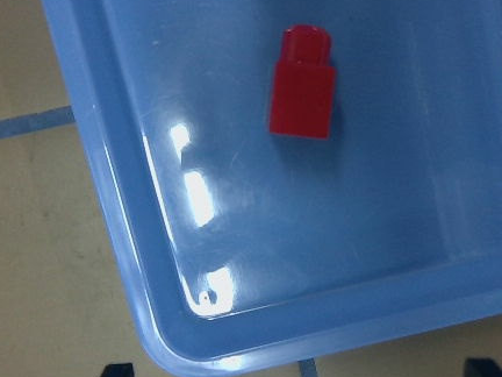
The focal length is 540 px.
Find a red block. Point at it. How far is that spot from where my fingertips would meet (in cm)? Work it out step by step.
Where the fingertips would meet: pixel (295, 373), depth ≈ 16.0 cm
Red block: pixel (303, 73), depth ≈ 27.4 cm
Ahead = object depth - fingertip depth = 27.4 - 16.0 = 11.4 cm
Right of the fingertips ≈ 1.3 cm
Down from the fingertips ≈ -11.2 cm
Straight-line distance = √(ahead² + right² + down²) = √(11.4² + 1.3² + (-11.2)²) = 16.0 cm
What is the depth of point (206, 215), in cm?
31.7
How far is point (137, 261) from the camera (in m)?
0.293
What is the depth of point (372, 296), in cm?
32.1
